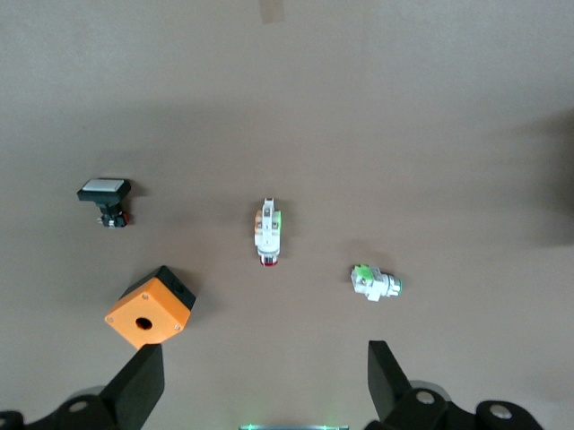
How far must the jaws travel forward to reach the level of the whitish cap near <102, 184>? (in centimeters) 25.6
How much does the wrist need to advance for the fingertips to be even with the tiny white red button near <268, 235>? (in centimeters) 25.6
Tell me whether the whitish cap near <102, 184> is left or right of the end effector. left
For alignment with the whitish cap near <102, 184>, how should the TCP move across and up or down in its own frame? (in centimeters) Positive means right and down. [-21.4, -8.1]
